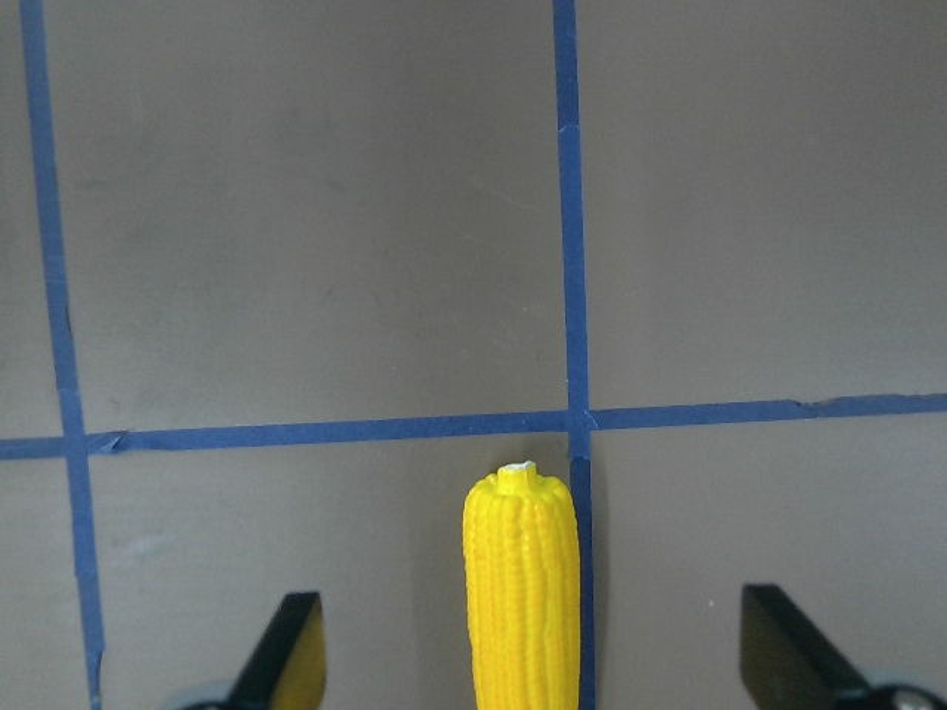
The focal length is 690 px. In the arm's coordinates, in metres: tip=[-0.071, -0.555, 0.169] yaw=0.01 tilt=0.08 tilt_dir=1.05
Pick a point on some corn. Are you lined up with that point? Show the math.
Corn: pixel (521, 540)
Where the gripper would land: (494, 475)
Gap right in the image ≈ 0.010 m
Gap up in the image ≈ -0.023 m
Image right, in the arm's axes = (cos(yaw), sin(yaw)) = (cos(0.01), sin(0.01)) = (1.000, 0.010)
Image up, in the arm's axes = (-sin(yaw), cos(yaw)) = (-0.010, 1.000)
Move = gap right × image right + gap up × image up = 0.010 × (1.000, 0.010) + (-0.023) × (-0.010, 1.000) = (0.010, -0.023) m
Goal = tip + move = (-0.071, -0.555) + (0.010, -0.023) = (-0.061, -0.578) m
Distance to move = √(0.010² + (-0.023)²) = 0.025 m
Lined up (within 0.02 m)? 0.025 ≥ 0.02, so no
